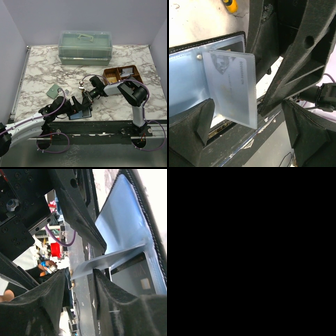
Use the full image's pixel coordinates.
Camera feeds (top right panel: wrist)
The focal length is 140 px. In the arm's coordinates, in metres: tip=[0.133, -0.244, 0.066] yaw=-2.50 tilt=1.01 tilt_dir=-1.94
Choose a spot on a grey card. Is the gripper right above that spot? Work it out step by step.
Grey card: pixel (233, 89)
Going straight down, the gripper lands at: (248, 102)
Offset right in the picture ≈ -0.008 m
Offset up in the picture ≈ 0.016 m
Picture right, in the arm's axes = (cos(yaw), sin(yaw)) = (cos(-2.50), sin(-2.50)) = (-0.801, -0.598)
Picture up, in the arm's axes = (-sin(yaw), cos(yaw)) = (0.598, -0.801)
Move = offset right × picture right + offset up × picture up = -0.008 × (-0.801, -0.598) + 0.016 × (0.598, -0.801) = (0.016, -0.008) m
Target = tip + move = (0.133, -0.244) + (0.016, -0.008) = (0.149, -0.252) m
Distance to move = √(0.016² + (-0.008)²) = 0.018 m
Lined up (within 0.02 m)? 0.018 < 0.02, so yes
